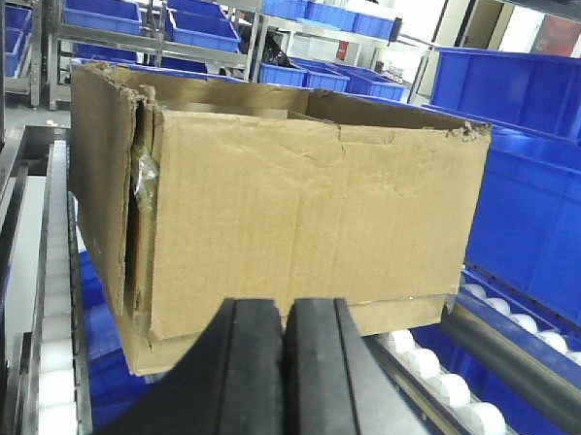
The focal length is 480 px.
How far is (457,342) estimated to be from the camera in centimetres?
48.5

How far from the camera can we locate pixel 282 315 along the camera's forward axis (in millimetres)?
370

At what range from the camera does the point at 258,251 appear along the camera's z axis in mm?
346

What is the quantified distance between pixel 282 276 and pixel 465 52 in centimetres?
89.5

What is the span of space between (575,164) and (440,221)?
49.0 cm

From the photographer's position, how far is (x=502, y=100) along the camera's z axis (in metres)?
0.99

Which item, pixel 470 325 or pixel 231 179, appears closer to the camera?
pixel 231 179

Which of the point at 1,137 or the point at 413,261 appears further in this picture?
the point at 1,137

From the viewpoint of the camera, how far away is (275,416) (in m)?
0.07

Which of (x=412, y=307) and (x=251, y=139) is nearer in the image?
(x=251, y=139)

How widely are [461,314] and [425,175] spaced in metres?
0.16

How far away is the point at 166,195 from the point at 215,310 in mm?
96

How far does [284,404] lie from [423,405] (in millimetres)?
391

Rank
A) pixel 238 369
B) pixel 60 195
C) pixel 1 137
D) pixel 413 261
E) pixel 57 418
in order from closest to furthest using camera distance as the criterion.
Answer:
pixel 238 369
pixel 57 418
pixel 413 261
pixel 60 195
pixel 1 137

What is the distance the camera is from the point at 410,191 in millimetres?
406

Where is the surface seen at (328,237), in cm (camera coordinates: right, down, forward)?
(3.0, 1.5, 37.6)

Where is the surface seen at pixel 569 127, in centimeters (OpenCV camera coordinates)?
(50.0, -16.2, 87.1)

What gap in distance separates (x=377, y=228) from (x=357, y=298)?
6.5 cm

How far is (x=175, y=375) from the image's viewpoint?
79 mm

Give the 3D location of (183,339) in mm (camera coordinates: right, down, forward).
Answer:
(-77, 87, 344)

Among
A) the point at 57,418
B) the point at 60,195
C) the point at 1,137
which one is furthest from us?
the point at 1,137

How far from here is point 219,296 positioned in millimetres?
340

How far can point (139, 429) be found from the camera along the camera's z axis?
66 mm
